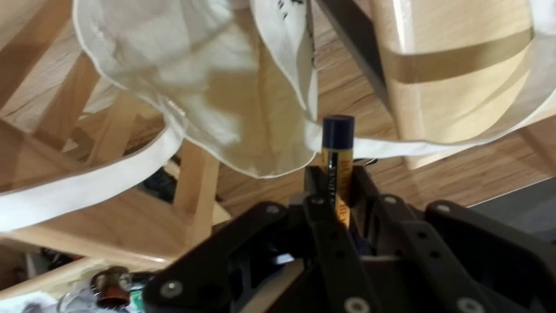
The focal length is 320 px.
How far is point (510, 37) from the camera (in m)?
0.292
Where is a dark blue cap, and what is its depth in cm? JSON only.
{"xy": [339, 124], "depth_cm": 15.8}
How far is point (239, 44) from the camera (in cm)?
44.5
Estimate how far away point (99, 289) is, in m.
1.016
